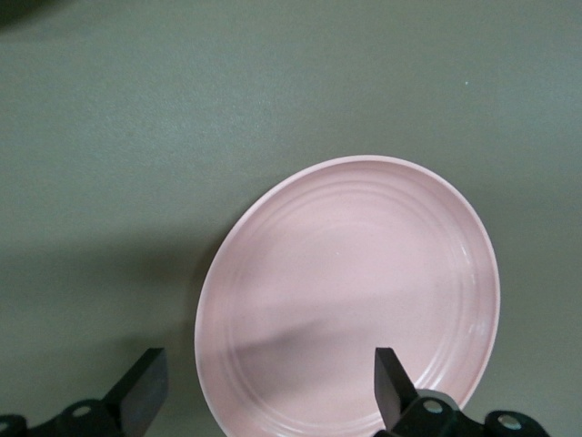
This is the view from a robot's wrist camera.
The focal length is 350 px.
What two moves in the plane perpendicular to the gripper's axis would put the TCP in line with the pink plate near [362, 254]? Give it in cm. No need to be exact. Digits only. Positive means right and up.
[5, 4]

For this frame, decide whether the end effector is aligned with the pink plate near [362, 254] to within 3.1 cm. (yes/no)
No

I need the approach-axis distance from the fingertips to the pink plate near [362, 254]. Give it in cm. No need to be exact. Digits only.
7

